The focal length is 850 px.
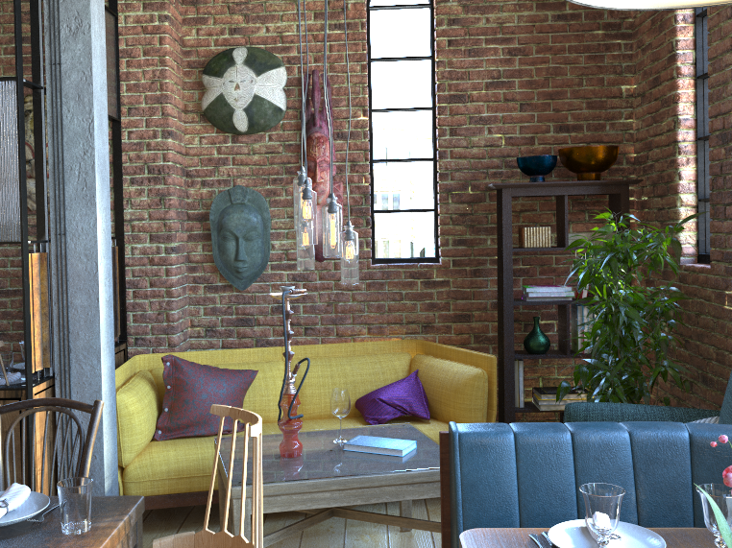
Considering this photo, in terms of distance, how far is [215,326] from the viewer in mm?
5142

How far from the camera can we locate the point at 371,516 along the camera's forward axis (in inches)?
140

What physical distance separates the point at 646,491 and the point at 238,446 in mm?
1773

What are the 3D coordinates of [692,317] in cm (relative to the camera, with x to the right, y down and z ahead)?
(159, 21, 426)

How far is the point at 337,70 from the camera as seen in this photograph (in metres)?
5.05

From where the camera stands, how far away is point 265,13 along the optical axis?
5.04 m

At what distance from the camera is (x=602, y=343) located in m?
3.97

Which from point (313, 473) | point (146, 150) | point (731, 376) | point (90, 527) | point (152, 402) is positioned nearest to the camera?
point (90, 527)

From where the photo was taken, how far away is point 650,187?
480cm

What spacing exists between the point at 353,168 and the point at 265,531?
2.16 meters

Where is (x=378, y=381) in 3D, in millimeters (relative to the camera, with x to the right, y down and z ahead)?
(72, 612, 4863)

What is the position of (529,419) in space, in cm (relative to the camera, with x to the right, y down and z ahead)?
(98, 87, 517)

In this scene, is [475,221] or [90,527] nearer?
[90,527]

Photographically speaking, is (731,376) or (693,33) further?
(693,33)

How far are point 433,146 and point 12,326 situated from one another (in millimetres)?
2825

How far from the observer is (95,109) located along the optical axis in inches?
141

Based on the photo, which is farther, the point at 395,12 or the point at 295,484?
the point at 395,12

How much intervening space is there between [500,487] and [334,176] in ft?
9.28

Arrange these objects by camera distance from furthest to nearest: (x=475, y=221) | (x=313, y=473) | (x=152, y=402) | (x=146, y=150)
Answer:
(x=475, y=221)
(x=146, y=150)
(x=152, y=402)
(x=313, y=473)

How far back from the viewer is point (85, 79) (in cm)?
356

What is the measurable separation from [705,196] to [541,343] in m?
1.16

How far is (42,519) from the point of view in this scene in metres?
2.12

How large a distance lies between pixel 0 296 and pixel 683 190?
3.99 metres
